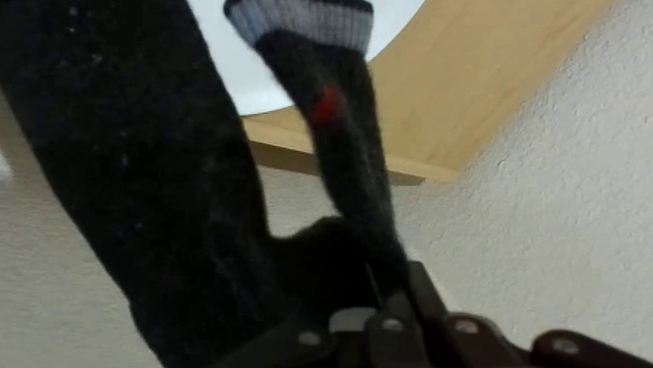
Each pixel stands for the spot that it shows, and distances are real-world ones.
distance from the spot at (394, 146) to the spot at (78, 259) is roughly 33.1 cm
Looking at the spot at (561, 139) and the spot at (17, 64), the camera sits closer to the spot at (17, 64).
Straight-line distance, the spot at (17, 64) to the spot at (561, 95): 61.2 cm.
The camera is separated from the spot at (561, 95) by 66.8 cm.
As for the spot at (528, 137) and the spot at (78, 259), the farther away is the spot at (528, 137).
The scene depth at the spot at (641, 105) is 62.0 cm.
